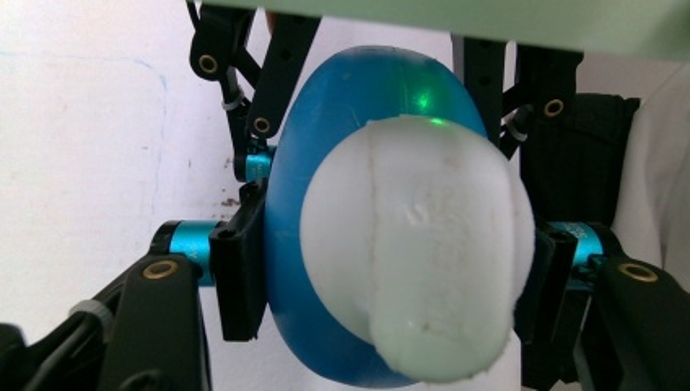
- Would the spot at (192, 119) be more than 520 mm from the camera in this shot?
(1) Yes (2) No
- (2) No
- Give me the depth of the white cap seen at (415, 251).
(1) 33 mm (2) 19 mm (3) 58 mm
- (3) 58 mm
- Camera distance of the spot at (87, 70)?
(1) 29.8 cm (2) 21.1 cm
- (1) 29.8 cm
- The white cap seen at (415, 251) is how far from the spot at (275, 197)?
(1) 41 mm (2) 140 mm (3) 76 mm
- (1) 41 mm
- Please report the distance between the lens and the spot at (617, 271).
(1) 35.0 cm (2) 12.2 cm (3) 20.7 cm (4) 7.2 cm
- (4) 7.2 cm
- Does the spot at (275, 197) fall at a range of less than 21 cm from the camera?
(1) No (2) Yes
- (2) Yes
